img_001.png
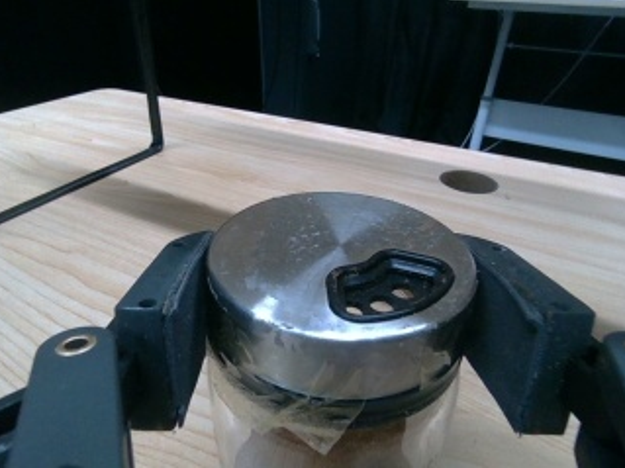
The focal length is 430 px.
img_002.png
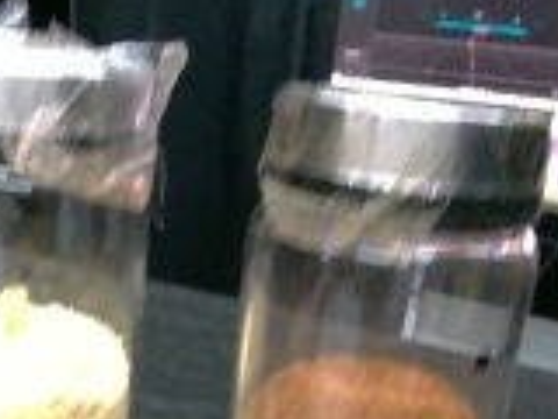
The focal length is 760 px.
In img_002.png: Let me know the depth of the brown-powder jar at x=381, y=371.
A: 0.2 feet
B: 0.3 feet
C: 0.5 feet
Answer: C
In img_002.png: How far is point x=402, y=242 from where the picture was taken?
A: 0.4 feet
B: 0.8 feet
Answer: A
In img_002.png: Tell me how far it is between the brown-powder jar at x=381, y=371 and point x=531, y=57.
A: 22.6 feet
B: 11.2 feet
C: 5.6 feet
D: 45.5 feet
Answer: C
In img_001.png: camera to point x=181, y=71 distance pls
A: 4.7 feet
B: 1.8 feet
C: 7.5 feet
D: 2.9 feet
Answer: A
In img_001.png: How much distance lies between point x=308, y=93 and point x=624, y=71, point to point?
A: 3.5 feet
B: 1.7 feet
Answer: A
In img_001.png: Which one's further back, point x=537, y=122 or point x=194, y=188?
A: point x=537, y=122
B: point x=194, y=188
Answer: A
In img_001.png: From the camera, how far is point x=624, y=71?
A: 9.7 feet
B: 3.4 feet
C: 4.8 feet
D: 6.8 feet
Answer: C
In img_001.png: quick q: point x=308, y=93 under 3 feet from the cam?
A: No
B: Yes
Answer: A
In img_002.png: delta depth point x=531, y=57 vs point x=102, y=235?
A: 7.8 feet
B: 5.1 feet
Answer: B
